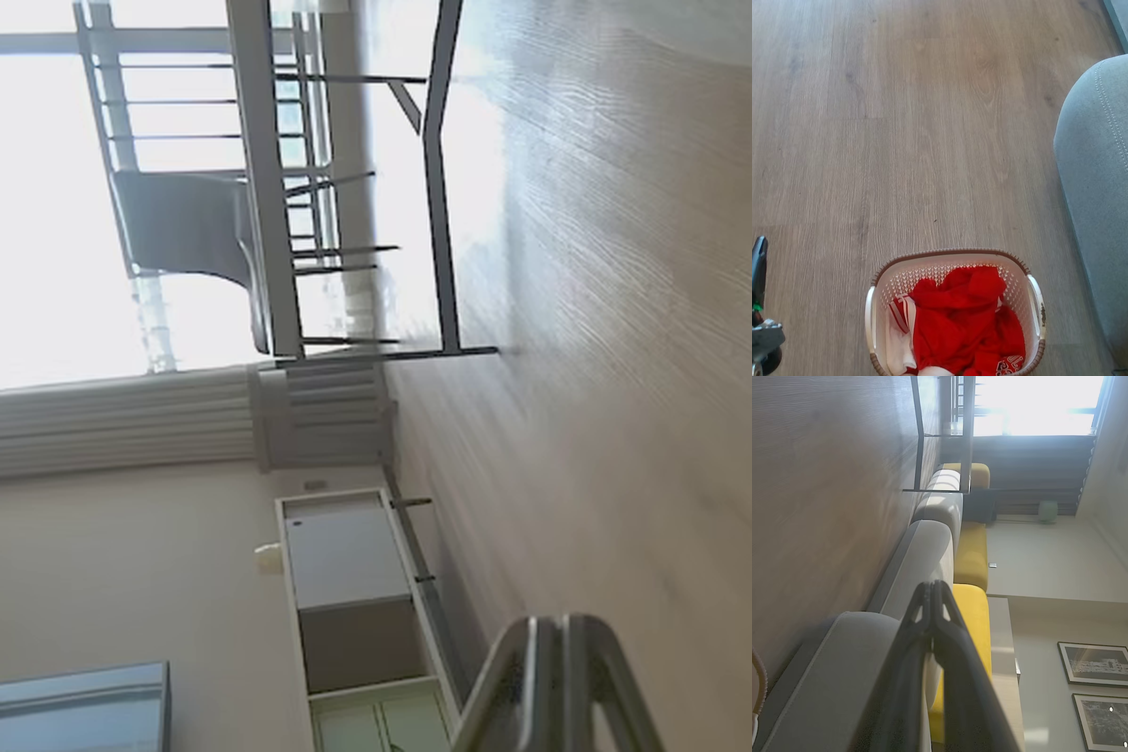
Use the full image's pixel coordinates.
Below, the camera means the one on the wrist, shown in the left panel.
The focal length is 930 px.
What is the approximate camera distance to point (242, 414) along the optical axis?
13.381 ft

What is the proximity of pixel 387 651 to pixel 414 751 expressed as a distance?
44.0 centimetres

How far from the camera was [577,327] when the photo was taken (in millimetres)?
1470

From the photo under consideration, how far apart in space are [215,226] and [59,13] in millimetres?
966

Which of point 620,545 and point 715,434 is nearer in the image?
point 715,434

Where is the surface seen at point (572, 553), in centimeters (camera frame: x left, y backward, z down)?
(-34.2, -158.9, 31.0)

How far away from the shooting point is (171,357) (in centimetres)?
417.5

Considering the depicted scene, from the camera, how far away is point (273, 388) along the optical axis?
3.840 metres

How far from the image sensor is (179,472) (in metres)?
4.171

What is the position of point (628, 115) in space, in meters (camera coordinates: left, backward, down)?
(-0.322, -1.191, -0.331)

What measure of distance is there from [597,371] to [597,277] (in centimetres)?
14.2

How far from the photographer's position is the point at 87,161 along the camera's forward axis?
3976 millimetres

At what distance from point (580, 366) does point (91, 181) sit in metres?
2.980

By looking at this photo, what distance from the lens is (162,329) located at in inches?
162.97

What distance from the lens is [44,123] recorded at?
3.929 meters

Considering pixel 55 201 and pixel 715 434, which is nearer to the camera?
pixel 715 434
